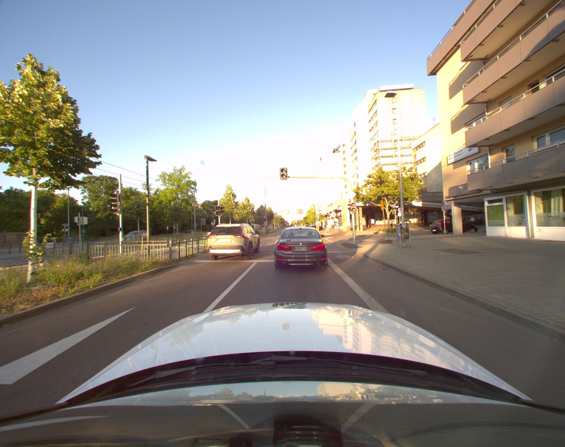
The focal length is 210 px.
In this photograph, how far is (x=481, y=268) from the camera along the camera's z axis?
19.4 ft

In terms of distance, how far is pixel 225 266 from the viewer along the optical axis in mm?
7935

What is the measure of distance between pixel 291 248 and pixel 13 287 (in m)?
6.42

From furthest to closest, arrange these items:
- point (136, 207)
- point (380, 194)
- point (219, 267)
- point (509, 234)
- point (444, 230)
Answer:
point (380, 194) > point (136, 207) > point (444, 230) > point (509, 234) > point (219, 267)

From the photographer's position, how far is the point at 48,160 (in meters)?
5.62

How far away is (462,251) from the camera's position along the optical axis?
8.62 m

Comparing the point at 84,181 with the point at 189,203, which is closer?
the point at 84,181

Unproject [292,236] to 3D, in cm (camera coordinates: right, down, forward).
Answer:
(19, 48, 704)

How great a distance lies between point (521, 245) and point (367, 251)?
20.5 feet

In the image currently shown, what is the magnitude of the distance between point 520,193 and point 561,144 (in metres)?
2.93

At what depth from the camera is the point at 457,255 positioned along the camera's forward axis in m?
8.07

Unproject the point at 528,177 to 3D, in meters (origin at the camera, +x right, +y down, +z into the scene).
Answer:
(11.42, -2.09, 9.99)

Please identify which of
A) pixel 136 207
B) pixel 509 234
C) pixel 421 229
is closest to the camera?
pixel 509 234

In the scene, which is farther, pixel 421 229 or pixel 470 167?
pixel 421 229

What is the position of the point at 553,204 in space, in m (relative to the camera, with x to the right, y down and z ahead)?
(13.72, -0.91, 10.86)

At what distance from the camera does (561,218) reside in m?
10.5

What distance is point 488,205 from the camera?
1421cm

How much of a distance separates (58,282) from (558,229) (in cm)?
1980

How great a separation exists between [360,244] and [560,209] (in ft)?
32.2

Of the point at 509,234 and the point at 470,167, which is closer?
the point at 509,234

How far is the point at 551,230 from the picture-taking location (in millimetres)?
10682

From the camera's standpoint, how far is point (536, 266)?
5735 millimetres

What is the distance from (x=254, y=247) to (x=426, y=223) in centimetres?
4374
